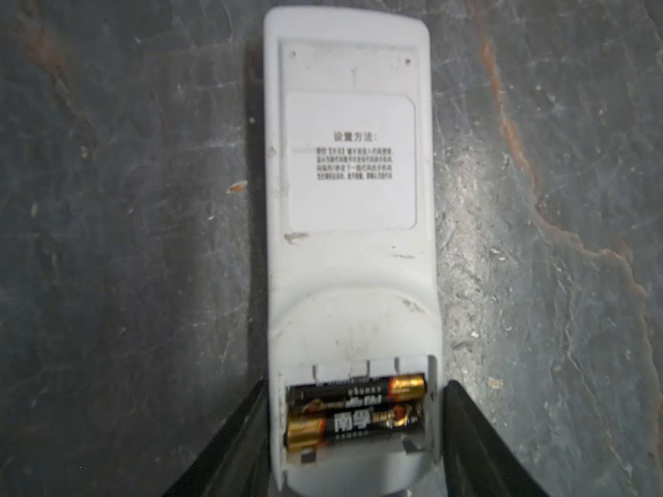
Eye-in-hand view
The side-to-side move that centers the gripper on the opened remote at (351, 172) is 1 mm to the left.
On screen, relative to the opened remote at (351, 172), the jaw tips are lower.
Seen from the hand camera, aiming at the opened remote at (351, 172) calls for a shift up.
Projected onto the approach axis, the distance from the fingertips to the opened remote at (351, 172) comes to 26 mm.
